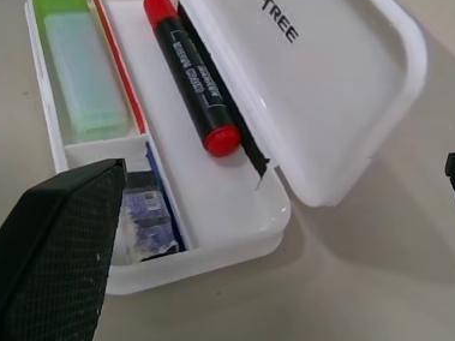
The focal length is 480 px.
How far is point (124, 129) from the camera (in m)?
0.218
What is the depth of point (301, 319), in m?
0.179
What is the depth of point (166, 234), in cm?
18.6
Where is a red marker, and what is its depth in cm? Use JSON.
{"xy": [221, 136], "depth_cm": 21.6}
